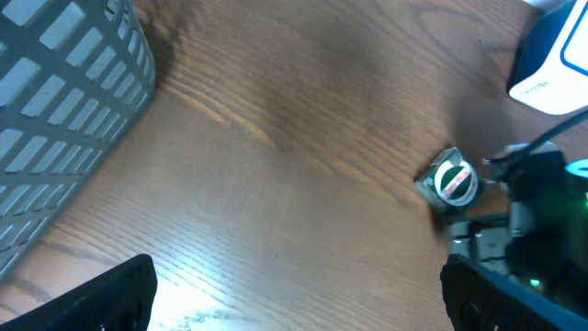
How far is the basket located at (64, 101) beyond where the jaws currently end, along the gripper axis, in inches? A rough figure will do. 4 in or so.
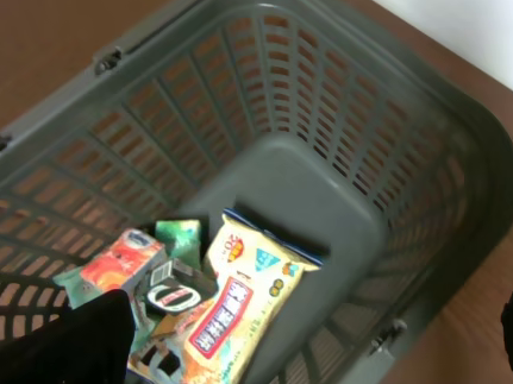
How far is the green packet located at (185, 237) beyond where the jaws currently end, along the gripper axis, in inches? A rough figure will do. 12 in or so.
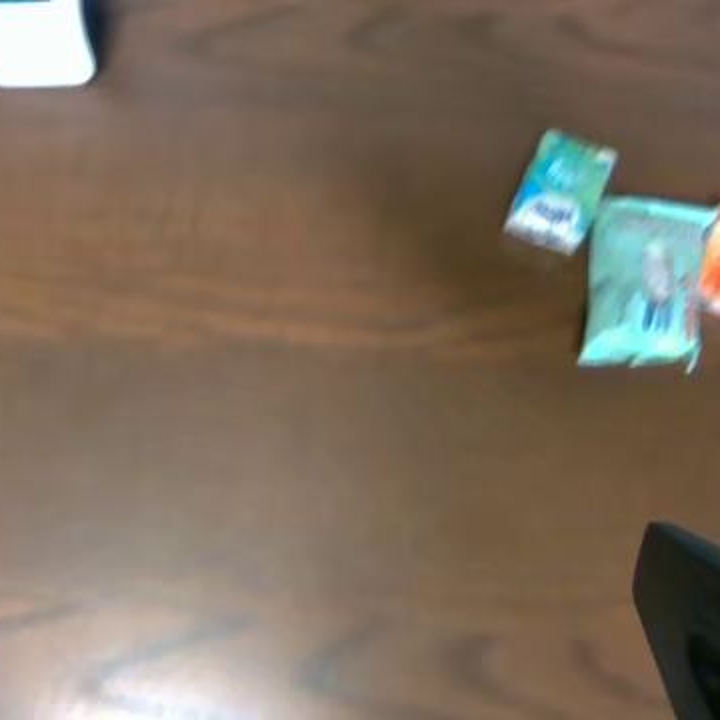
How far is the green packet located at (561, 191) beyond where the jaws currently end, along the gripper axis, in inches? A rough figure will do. 15 in or so.
